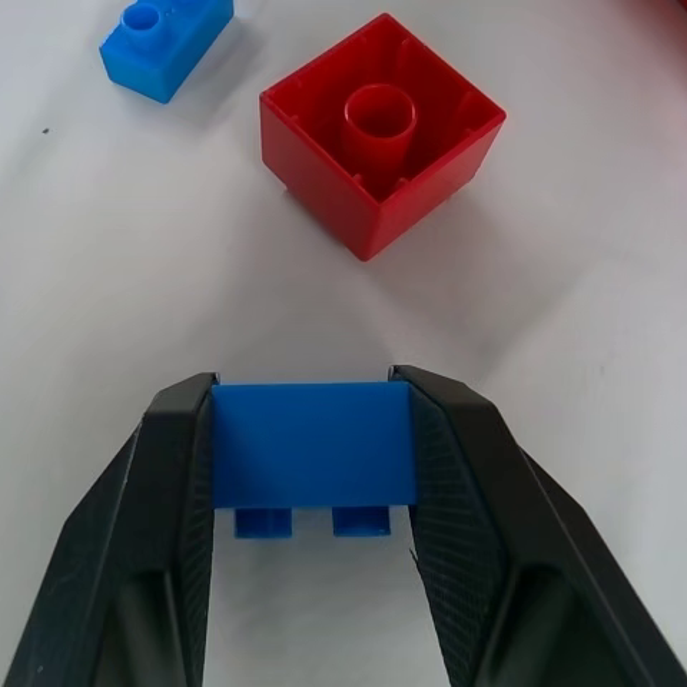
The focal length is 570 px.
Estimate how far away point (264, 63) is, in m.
0.135
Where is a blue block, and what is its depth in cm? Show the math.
Position in the image: (314, 448)
Edges: (312, 384), (314, 507)
Size in pixels = √((314 - 312)² + (507 - 384)²) = 123 px
Real size ≈ 1.9 cm
Distance = focal length · real size / size in pixels = 570 · 1.9 / 123 = 8.8 cm
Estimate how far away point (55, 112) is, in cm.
13.2
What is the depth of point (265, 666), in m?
0.087
